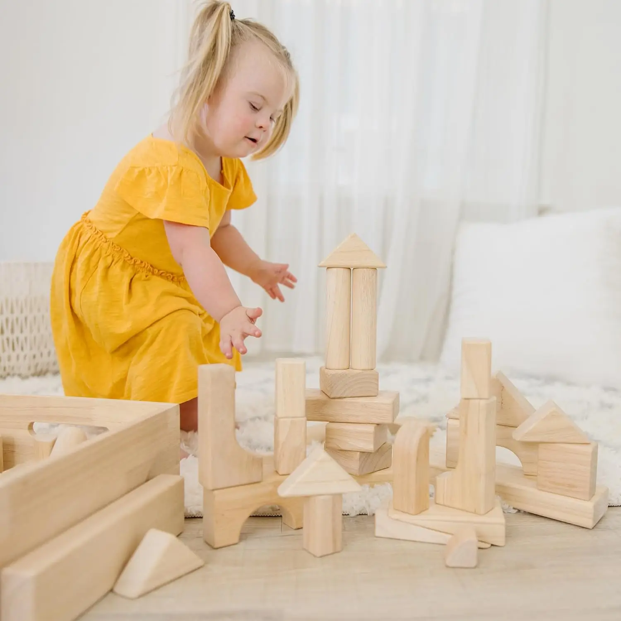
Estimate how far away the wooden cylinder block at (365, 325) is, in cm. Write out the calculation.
Opposite edges: (364, 268), (363, 370)
Real size ≈ 11.4 cm
Size in the image = √((364 - 363)² + (370 - 268)²) = 102 px
Focal length ≈ 640 px
Depth = focal length · real size / size in the image = 640 · 11.4 / 102 = 71.5 cm
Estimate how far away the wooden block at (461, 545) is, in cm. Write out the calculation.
Opposite edges: (464, 527), (464, 568)
Real size ≈ 3.7 cm
Size in the image = 568 - 527 = 41 px
Depth = focal length · real size / size in the image = 640 · 3.7 / 41 = 57.8 cm
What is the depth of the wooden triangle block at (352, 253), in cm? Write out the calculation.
Opposite edges: (318, 265), (385, 265)
Real size ≈ 7.4 cm
Size in the image = 385 - 318 = 67 px
Depth = focal length · real size / size in the image = 640 · 7.4 / 67 = 70.7 cm
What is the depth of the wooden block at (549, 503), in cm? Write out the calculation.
Opposite edges: (495, 483), (607, 509)
Real size ≈ 12.6 cm
Size in the image = √((607 - 495)² + (509 - 483)²) = 115 px
Depth = focal length · real size / size in the image = 640 · 12.6 / 115 = 70.1 cm
